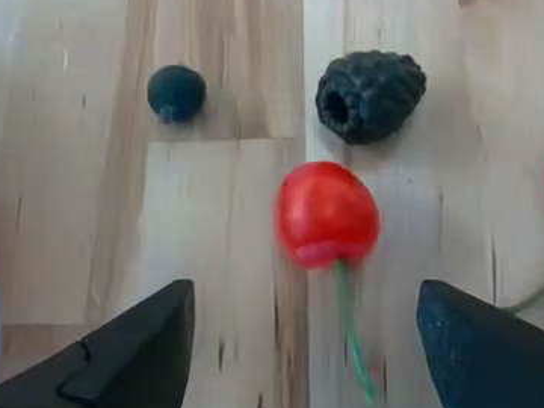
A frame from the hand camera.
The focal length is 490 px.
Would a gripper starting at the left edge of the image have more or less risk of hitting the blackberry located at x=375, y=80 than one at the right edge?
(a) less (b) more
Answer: (a)
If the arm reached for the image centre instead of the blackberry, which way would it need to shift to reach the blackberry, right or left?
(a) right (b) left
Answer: (a)
